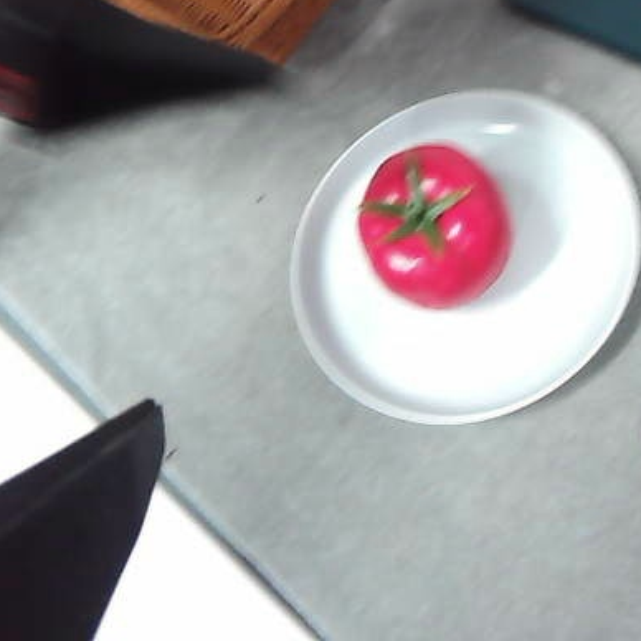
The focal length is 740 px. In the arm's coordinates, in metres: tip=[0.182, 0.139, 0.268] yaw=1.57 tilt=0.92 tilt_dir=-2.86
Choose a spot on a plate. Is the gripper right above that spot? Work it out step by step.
Plate: pixel (557, 296)
Where the gripper would land: (593, 565)
Gap right in the picture ≈ -0.002 m
Gap up in the picture ≈ 0.123 m
Picture right, in the arm's axes = (cos(yaw), sin(yaw)) = (cos(1.57), sin(1.57)) = (0.001, 1.000)
Picture up, in the arm's axes = (-sin(yaw), cos(yaw)) = (-1.000, 0.001)
Move = gap right × picture right + gap up × picture up = -0.002 × (0.001, 1.000) + 0.123 × (-1.000, 0.001) = (-0.123, -0.002) m
Target = tip + move = (0.182, 0.139) + (-0.123, -0.002) = (0.059, 0.137) m
Distance to move = √((-0.123)² + (-0.002)²) = 0.123 m
Lined up (within 0.02 m)? 0.123 ≥ 0.02, so no
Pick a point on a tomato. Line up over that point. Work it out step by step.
Tomato: pixel (433, 225)
Where the gripper would land: (593, 565)
Gap right in the picture ≈ -0.047 m
Gap up in the picture ≈ 0.138 m
Picture right, in the arm's axes = (cos(yaw), sin(yaw)) = (cos(1.57), sin(1.57)) = (0.001, 1.000)
Picture up, in the arm's axes = (-sin(yaw), cos(yaw)) = (-1.000, 0.001)
Move = gap right × picture right + gap up × picture up = -0.047 × (0.001, 1.000) + 0.138 × (-1.000, 0.001) = (-0.138, -0.047) m
Target = tip + move = (0.182, 0.139) + (-0.138, -0.047) = (0.044, 0.092) m
Distance to move = √((-0.138)² + (-0.047)²) = 0.146 m
Lined up before the move (within 0.02 m)? 0.146 ≥ 0.02, so no
